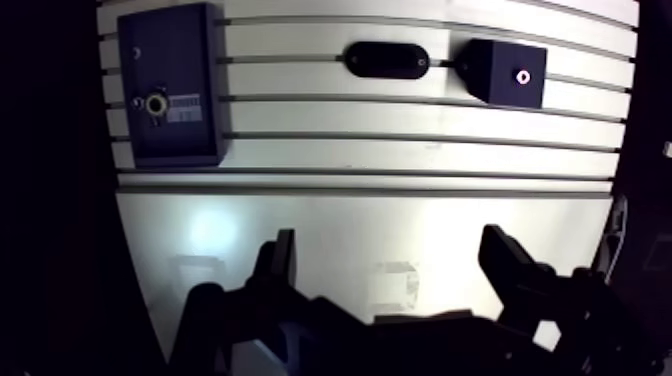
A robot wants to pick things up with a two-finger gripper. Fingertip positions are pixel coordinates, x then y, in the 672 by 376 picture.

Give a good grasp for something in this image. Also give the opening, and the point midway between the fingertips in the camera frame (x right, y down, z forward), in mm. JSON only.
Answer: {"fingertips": [[499, 108], [505, 36]], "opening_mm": 90, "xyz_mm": [216, -143, 407]}

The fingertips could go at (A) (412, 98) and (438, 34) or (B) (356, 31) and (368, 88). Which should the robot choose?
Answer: B

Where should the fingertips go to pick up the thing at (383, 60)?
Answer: [[386, 85], [389, 34]]

